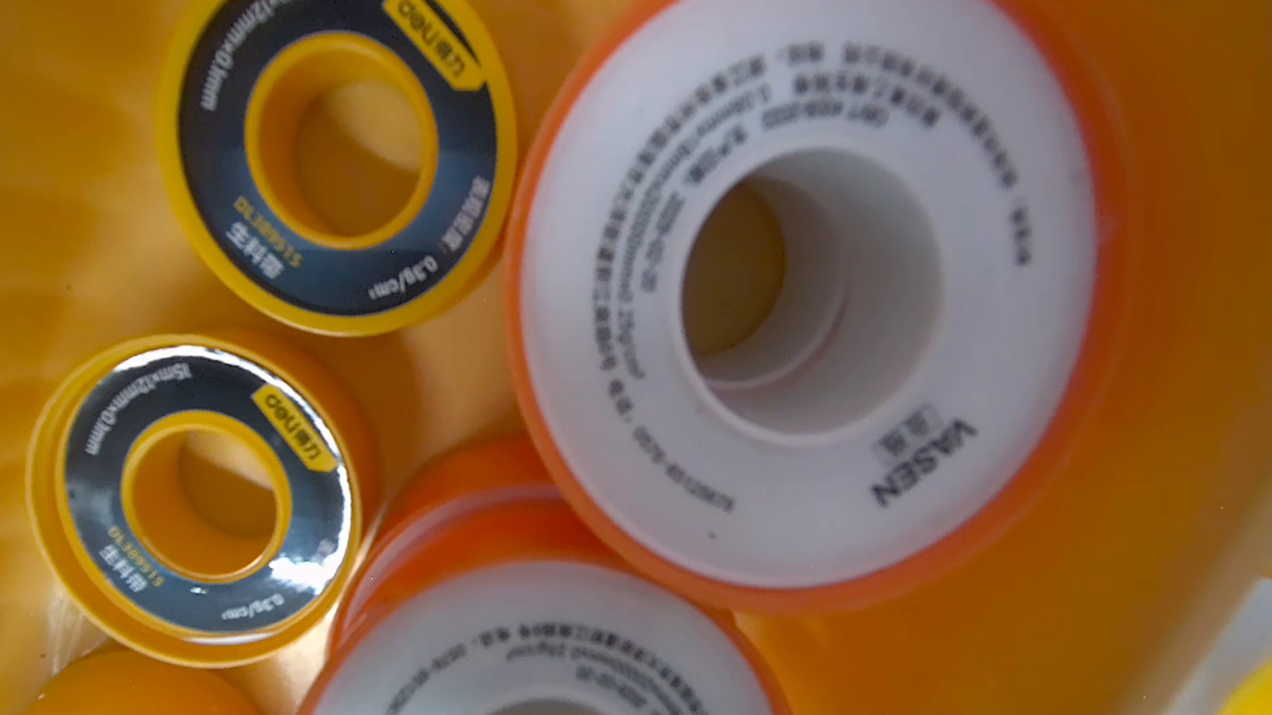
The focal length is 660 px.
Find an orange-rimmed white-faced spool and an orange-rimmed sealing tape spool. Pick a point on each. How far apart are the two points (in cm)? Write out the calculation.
Orange-rimmed white-faced spool: at (848, 70), depth ~ 7.5 cm
Orange-rimmed sealing tape spool: at (205, 589), depth ~ 11.9 cm
Difference across the image ~ 11.6 cm
Depth difference = 11.9 - 7.5 = 4.4 cm
Total distance = sqrt(difference across the image**2 + depth difference**2) = sqrt(11.6**2 + 4.4**2) = 12.4 cm
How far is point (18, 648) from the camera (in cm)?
13.1
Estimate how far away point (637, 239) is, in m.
0.08
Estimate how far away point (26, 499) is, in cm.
11.1
